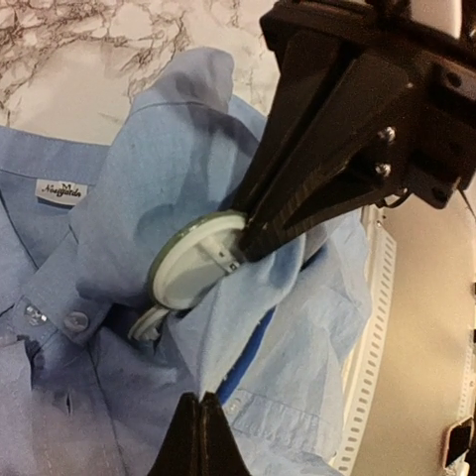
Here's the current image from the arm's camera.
If the gripper were moved 5.8 cm forward, would its fingertips pass beyond the round brooch seen at x=190, y=265? Answer yes or no.

Yes

Is the round brooch seen at x=190, y=265 more than 2 cm off the line the gripper points along? Answer yes or no.

Yes

